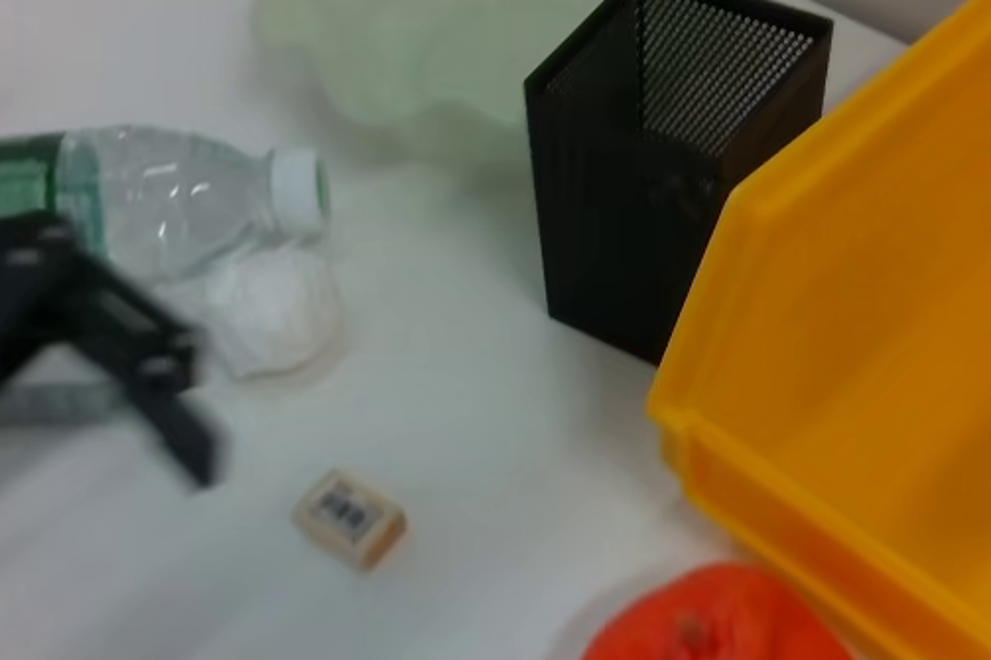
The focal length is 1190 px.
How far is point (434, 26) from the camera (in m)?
0.57
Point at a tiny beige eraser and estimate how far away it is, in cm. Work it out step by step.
Location: (351, 517)
Edges: (308, 490), (391, 550)
Size in pixels = sqrt((391 - 308)^2 + (550 - 490)^2) = 102 px
Physical size: about 3.7 cm
Depth = focal length * physical size / size in pixels = 1190 * 3.7 / 102 = 43.2 cm
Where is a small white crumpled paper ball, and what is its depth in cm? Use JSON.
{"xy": [276, 312], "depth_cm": 43.0}
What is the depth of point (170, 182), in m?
0.46
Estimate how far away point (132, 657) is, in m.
0.39
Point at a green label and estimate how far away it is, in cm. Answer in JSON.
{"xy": [14, 178], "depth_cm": 45.5}
